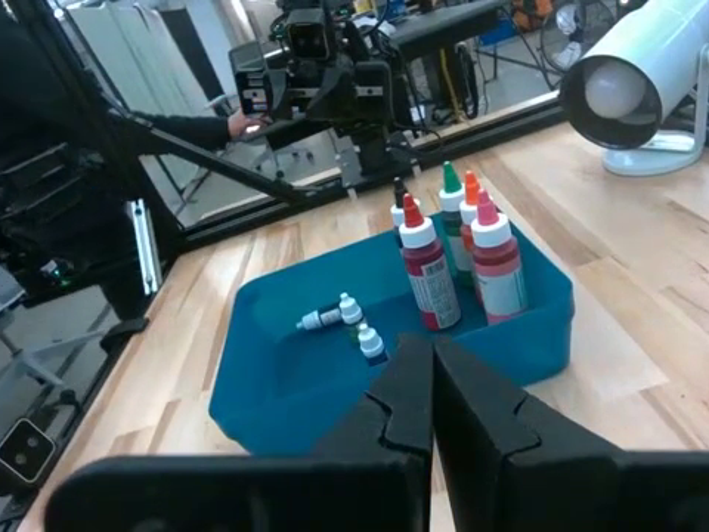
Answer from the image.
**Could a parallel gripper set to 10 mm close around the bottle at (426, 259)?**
no

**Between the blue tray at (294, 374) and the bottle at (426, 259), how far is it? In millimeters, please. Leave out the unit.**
161

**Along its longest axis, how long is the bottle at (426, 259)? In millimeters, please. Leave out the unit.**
119

